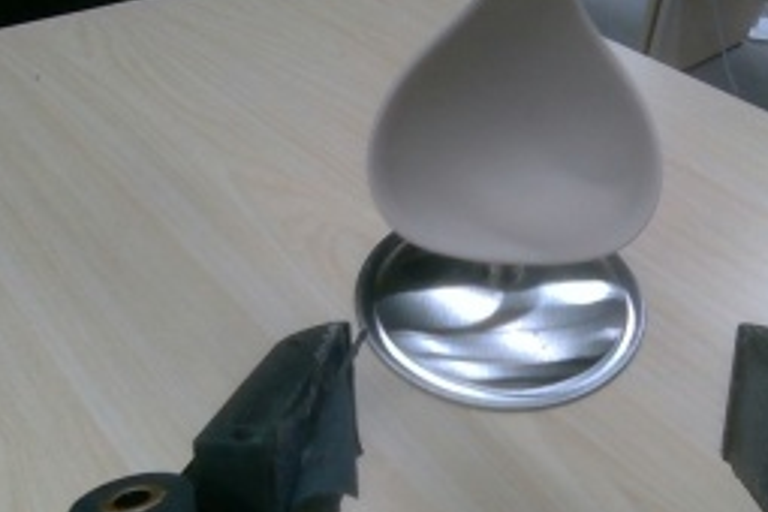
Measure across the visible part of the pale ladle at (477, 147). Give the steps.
Real size ≈ 7.9 cm
Edge pixels: (375, 201), (620, 73)
Size in pixels = sqrt((620 - 375)^2 + (201 - 73)^2) = 276 px
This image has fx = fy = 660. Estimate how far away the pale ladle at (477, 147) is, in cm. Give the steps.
Depth = focal length * real size / size in pixels = 660 * 7.9 / 276 = 18.9 cm
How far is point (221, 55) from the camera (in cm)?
50.8
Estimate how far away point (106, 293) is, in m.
0.327
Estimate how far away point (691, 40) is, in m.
1.971
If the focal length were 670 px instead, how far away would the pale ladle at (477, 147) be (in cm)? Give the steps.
Depth = focal length * real size / size in pixels = 670 * 7.9 / 276 = 19.2 cm
